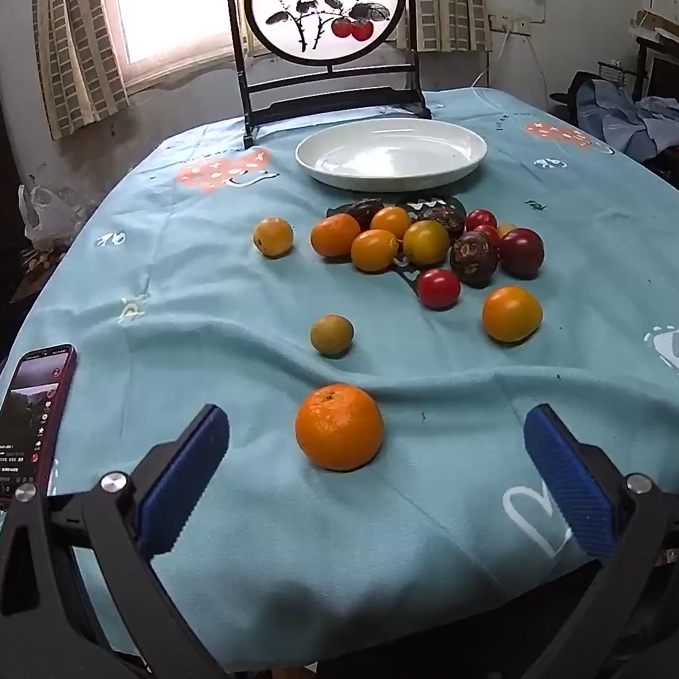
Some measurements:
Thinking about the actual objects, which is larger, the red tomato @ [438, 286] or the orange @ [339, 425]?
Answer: the orange
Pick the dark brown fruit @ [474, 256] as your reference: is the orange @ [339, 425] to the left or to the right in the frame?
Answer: left
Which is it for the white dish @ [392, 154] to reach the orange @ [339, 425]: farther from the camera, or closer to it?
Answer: closer
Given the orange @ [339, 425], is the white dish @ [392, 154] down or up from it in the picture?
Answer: up
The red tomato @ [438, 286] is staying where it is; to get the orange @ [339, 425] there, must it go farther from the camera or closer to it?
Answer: farther
